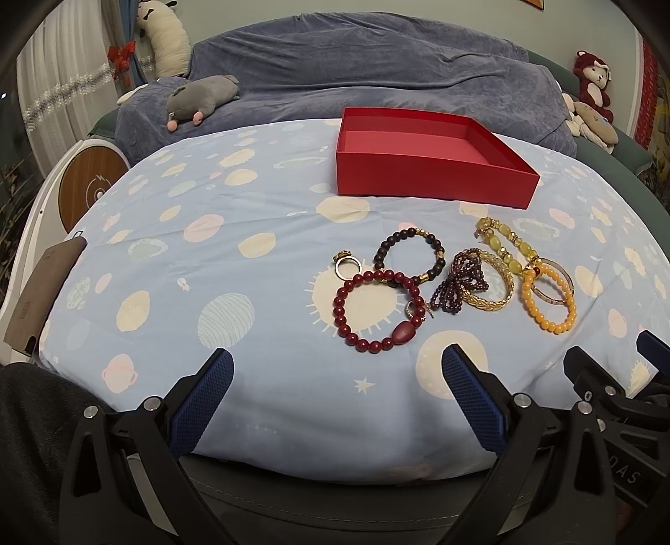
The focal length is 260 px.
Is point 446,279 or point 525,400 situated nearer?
point 525,400

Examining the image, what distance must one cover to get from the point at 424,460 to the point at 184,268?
0.782ft

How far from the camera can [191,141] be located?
1.633 ft

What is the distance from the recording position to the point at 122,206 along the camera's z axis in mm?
319

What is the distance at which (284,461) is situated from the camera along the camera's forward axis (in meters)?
0.11

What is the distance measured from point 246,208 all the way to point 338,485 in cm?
26.3

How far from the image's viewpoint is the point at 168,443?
0.168ft

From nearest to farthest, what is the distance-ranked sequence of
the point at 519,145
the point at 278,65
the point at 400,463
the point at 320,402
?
the point at 400,463
the point at 320,402
the point at 519,145
the point at 278,65

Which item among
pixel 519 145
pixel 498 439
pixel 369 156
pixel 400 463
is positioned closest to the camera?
pixel 498 439

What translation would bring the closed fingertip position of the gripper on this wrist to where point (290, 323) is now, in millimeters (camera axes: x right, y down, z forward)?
(-30, 0, 38)

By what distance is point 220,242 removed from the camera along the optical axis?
229 mm

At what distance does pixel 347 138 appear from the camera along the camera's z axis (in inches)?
15.38

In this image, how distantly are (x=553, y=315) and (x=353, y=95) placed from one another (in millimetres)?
1025

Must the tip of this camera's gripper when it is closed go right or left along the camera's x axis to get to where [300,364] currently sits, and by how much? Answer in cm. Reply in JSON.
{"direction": "left", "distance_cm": 2.1}

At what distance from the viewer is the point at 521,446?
0.139 feet

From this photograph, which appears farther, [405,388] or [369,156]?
[369,156]

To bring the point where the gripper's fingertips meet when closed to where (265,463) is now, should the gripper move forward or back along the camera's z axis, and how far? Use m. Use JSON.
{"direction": "back", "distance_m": 0.021}

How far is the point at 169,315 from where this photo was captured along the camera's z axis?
17.5cm

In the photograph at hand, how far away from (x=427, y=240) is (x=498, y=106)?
3.781 ft

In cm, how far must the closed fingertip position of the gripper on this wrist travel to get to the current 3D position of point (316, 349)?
3.1

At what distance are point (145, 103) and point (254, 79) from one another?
60.6 centimetres

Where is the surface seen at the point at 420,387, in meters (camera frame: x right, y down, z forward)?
(0.050, 0.067, 0.134)

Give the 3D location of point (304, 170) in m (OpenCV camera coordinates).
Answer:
(-0.040, -0.133, 0.316)

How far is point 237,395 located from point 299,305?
2.98 inches

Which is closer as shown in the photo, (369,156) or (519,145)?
(369,156)

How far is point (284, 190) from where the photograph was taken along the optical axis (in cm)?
28.3

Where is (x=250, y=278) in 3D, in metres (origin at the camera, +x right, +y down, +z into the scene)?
(-0.067, 0.005, 0.197)
